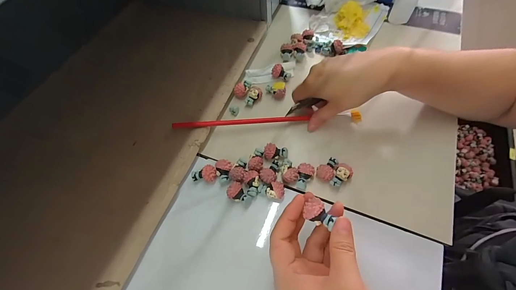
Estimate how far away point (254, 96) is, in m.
0.33
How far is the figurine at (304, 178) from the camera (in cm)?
27.7
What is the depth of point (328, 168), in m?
0.27
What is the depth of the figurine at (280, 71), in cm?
35.8
